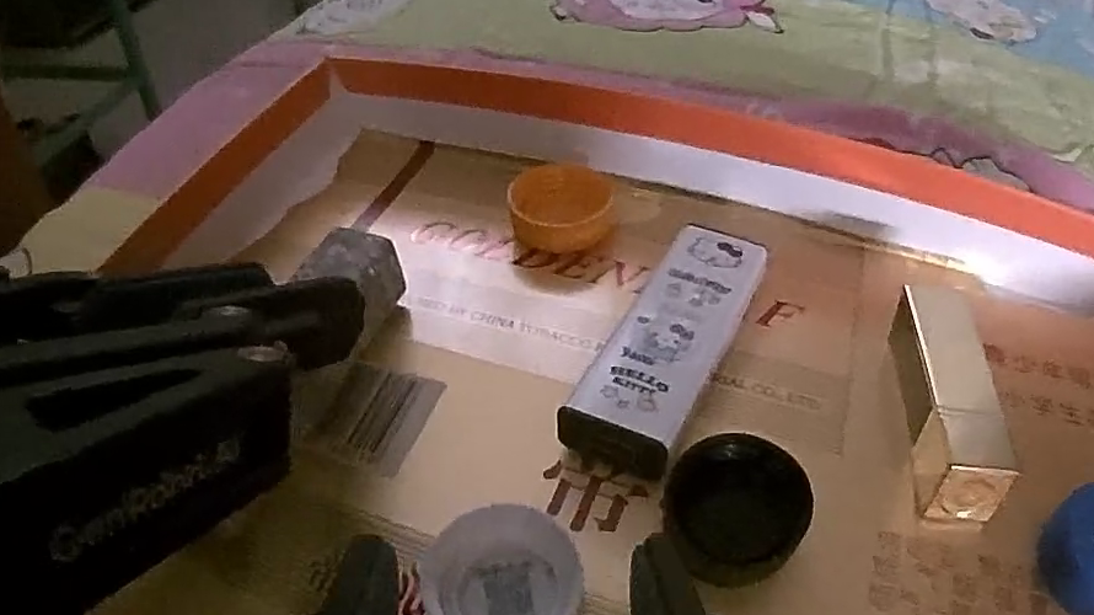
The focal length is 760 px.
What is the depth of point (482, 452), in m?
0.17
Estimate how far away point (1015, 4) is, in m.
0.37
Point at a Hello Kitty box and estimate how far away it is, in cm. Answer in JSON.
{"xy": [664, 349], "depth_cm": 16.8}
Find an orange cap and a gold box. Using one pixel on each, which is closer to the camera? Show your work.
Orange cap: pixel (562, 208), depth ≈ 21.6 cm
Gold box: pixel (953, 417), depth ≈ 14.4 cm
Comparison: 14.4 < 21.6
Closer to the camera: gold box
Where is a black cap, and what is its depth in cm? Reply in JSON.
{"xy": [738, 509], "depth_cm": 14.4}
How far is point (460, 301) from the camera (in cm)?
20.2
